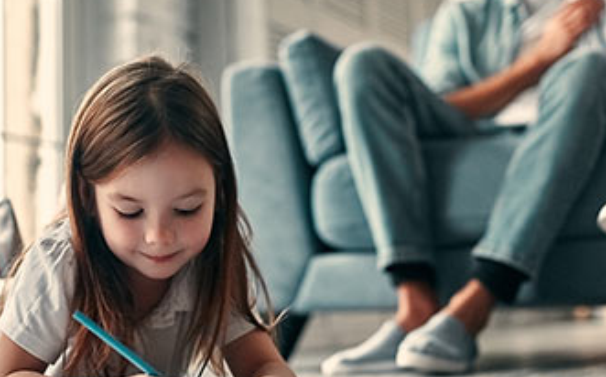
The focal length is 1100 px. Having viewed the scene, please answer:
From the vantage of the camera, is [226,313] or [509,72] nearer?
[226,313]

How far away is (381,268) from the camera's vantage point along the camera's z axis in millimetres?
2011

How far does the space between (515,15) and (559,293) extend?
0.78 m

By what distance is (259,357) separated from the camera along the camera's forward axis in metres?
1.27

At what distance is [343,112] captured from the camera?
2078 millimetres

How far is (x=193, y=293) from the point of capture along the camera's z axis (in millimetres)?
1274

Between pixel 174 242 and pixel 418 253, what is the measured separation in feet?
2.96

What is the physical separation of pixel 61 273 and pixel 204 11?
225cm

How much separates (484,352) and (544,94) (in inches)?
38.4

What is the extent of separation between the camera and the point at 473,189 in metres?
2.03

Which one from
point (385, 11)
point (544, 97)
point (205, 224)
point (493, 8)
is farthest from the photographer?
point (385, 11)

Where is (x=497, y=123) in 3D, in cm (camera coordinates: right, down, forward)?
(42, -14, 237)

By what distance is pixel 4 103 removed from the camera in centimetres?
272

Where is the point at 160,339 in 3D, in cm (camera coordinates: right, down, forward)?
(-17, 18, 129)

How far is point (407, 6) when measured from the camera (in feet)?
14.3

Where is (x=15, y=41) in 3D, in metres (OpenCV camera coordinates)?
(-0.73, -0.37, 2.78)

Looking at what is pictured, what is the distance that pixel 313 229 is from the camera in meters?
2.23

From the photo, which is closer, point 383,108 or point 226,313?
point 226,313

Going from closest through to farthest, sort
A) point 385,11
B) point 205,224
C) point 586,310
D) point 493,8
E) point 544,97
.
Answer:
1. point 205,224
2. point 544,97
3. point 493,8
4. point 385,11
5. point 586,310

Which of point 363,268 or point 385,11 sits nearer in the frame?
point 363,268

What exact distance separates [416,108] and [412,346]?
1.68 feet

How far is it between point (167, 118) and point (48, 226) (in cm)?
22

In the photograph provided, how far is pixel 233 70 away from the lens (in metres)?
2.33
